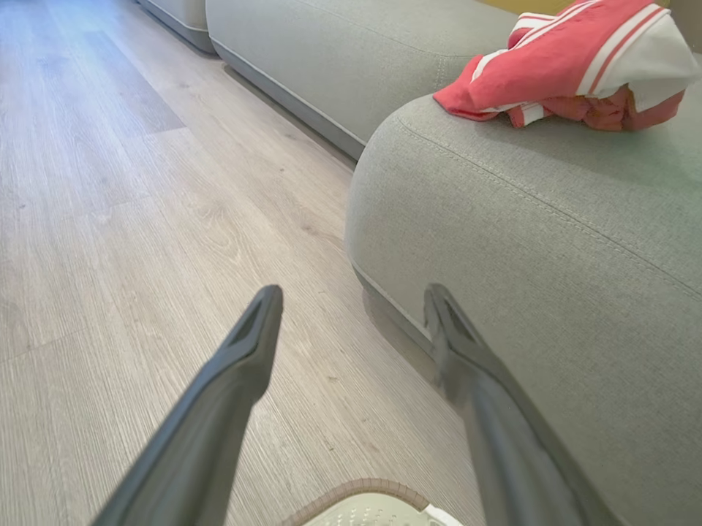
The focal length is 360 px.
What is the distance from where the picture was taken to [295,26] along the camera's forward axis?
90.2 centimetres

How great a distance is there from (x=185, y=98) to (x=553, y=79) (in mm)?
1231

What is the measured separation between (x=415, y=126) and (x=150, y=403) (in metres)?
0.504

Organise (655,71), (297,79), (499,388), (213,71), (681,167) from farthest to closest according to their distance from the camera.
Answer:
(213,71) > (297,79) > (681,167) > (655,71) > (499,388)

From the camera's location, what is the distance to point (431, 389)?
542 millimetres

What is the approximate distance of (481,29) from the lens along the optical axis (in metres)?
0.734

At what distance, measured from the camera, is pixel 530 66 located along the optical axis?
317 millimetres

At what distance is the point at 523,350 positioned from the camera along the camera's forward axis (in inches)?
13.66

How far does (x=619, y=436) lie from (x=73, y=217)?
958 millimetres

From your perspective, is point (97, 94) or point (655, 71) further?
point (97, 94)

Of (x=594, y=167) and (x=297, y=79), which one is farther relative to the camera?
(x=297, y=79)

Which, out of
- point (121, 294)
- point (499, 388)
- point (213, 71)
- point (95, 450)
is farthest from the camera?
point (213, 71)

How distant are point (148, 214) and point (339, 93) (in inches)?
20.05

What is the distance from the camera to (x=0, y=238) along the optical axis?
684 mm

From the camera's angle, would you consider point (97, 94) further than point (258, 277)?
Yes

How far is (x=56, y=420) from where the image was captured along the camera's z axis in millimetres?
467

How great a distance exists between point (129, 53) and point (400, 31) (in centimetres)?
138.1

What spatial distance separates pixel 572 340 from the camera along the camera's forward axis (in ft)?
0.996

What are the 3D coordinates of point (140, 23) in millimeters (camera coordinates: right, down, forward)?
(-1116, -1269, 1826)

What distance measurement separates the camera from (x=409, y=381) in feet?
1.800

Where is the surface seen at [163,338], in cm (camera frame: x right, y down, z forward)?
(-29.2, 11.7, 56.5)

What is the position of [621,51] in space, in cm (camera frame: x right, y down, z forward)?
(22.7, -17.8, 27.7)

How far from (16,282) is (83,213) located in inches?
7.68
